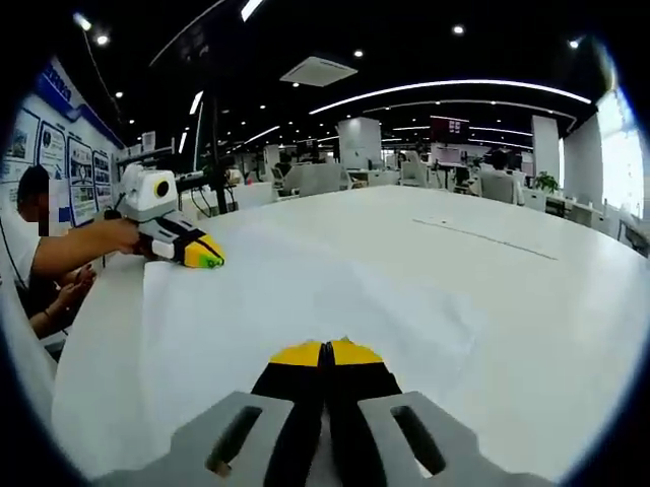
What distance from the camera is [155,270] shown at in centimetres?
23.7

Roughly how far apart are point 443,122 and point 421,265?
2.933 m

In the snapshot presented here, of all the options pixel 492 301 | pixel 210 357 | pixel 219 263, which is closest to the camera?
pixel 210 357

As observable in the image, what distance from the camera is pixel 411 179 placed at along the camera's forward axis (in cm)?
325.0

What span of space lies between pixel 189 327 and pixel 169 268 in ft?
0.518

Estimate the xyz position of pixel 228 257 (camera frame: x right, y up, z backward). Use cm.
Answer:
(-13.4, -1.5, -27.2)

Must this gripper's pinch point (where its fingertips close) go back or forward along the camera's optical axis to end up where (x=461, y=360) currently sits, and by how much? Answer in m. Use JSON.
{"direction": "back", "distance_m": 0.032}

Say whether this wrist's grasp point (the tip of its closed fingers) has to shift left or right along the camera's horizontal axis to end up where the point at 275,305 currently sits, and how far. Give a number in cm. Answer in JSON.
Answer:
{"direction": "left", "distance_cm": 5.3}

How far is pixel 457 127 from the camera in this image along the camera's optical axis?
2.143 meters

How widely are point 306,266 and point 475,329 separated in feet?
0.588

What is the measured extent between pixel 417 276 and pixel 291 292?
123 mm

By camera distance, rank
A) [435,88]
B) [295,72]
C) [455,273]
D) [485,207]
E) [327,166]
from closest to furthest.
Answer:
1. [455,273]
2. [485,207]
3. [327,166]
4. [295,72]
5. [435,88]

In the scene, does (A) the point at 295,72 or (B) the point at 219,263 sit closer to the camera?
(B) the point at 219,263

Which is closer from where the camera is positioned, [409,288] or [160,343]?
[160,343]

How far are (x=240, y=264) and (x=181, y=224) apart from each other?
115 millimetres

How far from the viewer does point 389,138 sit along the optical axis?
546.8 centimetres

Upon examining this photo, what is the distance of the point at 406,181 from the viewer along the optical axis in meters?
3.306

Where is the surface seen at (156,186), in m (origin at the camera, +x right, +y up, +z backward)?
(-0.231, 0.083, -0.217)

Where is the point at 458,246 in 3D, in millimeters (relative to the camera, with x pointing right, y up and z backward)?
(187, 0, -259)

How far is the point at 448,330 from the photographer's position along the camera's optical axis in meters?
0.123

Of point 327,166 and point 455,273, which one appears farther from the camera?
point 327,166

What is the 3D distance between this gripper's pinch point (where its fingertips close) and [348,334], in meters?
0.008

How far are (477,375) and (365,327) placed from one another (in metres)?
0.085

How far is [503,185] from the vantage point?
1.448 meters

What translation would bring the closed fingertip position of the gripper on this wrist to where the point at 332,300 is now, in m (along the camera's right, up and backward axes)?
(-0.006, 0.010, -0.044)

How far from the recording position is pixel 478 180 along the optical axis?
170.2 centimetres

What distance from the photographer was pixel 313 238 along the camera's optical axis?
323 millimetres
